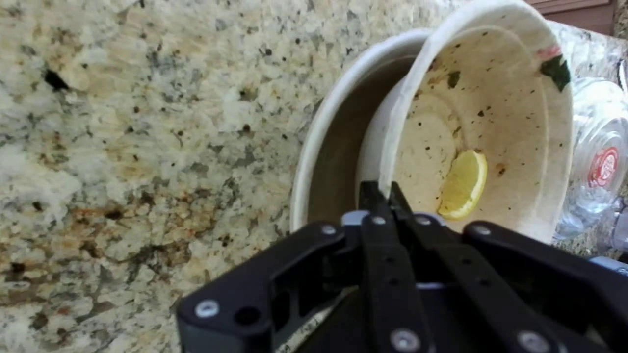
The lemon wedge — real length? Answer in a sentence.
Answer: It measures roughly 5.5 cm.
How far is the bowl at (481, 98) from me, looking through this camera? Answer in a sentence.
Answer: I'd estimate 26.8 cm.
